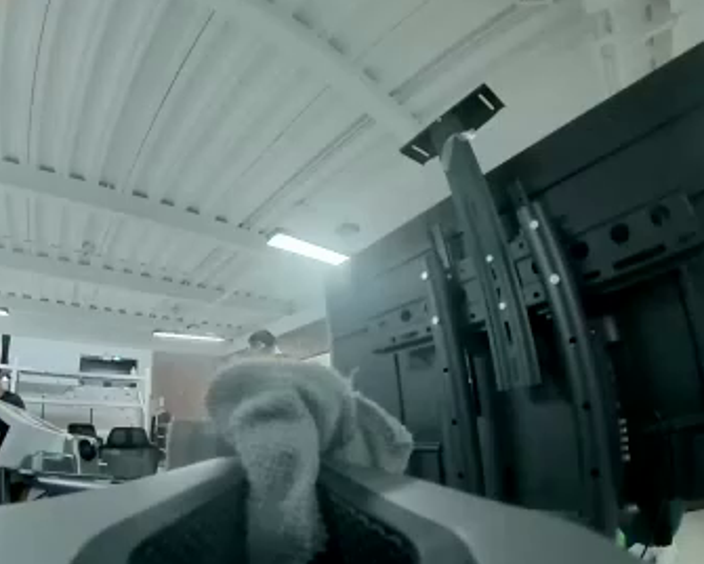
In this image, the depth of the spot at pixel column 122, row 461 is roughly 1.9 m.
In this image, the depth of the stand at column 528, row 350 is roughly 0.5 m.
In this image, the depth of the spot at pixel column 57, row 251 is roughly 2.5 m.
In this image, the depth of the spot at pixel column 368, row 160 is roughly 2.3 m.
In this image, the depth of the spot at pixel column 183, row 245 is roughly 3.0 m.
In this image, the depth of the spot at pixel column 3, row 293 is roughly 2.9 m.
